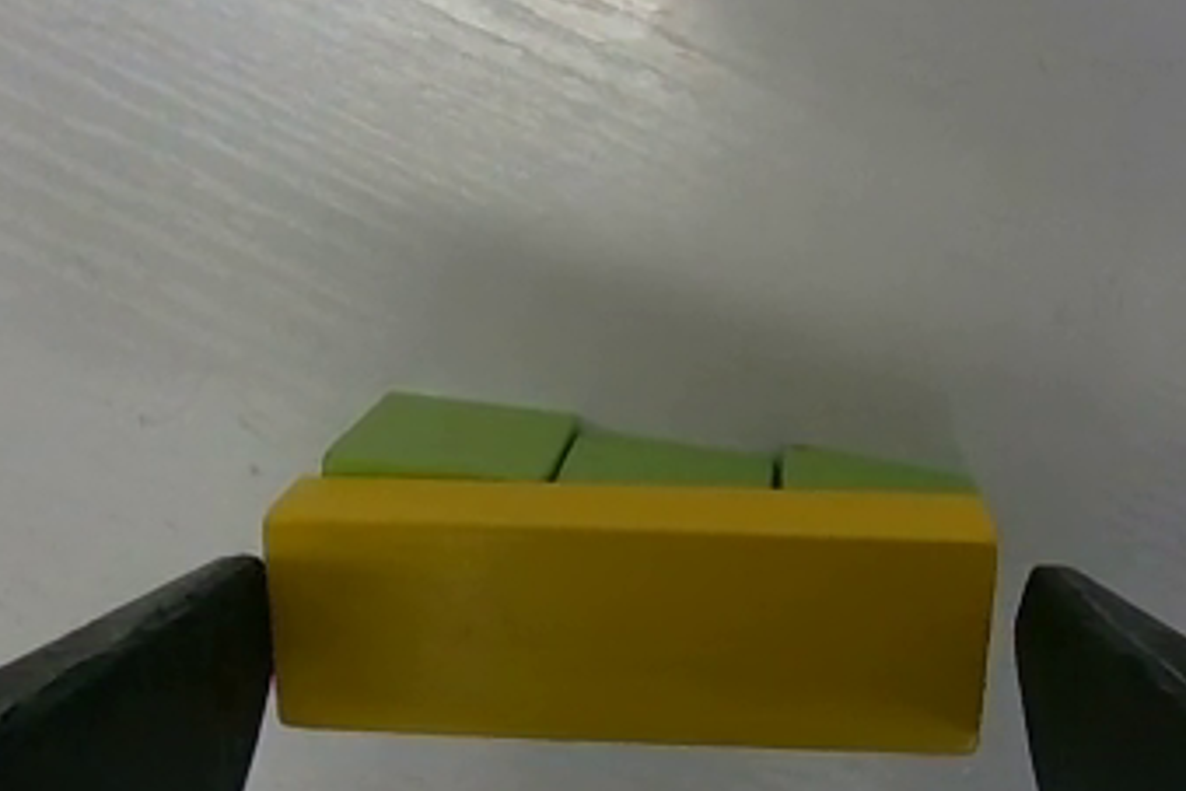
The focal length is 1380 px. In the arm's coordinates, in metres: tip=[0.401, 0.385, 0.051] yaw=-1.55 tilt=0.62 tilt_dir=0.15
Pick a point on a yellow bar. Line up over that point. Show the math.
Yellow bar: at (439, 607)
Where the gripper would land: (638, 596)
Offset right in the picture ≈ -0.020 m
Offset up in the picture ≈ 0.001 m
Picture right, in the arm's axes = (cos(yaw), sin(yaw)) = (cos(-1.55), sin(-1.55)) = (0.021, -1.000)
Picture up, in the arm's axes = (-sin(yaw), cos(yaw)) = (1.000, 0.021)
Move = offset right × picture right + offset up × picture up = -0.020 × (0.021, -1.000) + 0.001 × (1.000, 0.021) = (0.001, 0.020) m
New position = tip + move = (0.401, 0.385) + (0.001, 0.020) = (0.402, 0.405) m
Distance to move = √(0.001² + 0.020²) = 0.02002 m
Lined up already (within 0.02 m)? 0.02002 ≥ 0.02, so no
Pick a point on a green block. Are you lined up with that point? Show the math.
Green block: at (407, 432)
Where the gripper would land: (638, 596)
Offset right in the picture ≈ -0.030 m
Offset up in the picture ≈ 0.013 m
Picture right, in the arm's axes = (cos(yaw), sin(yaw)) = (cos(-1.55), sin(-1.55)) = (0.021, -1.000)
Picture up, in the arm's axes = (-sin(yaw), cos(yaw)) = (1.000, 0.021)
Move = offset right × picture right + offset up × picture up = -0.030 × (0.021, -1.000) + 0.013 × (1.000, 0.021) = (0.012, 0.030) m
New position = tip + move = (0.401, 0.385) + (0.012, 0.030) = (0.413, 0.415) m
Distance to move = √(0.012² + 0.030²) = 0.032 m
Lined up (within 0.02 m)? 0.032 ≥ 0.02, so no
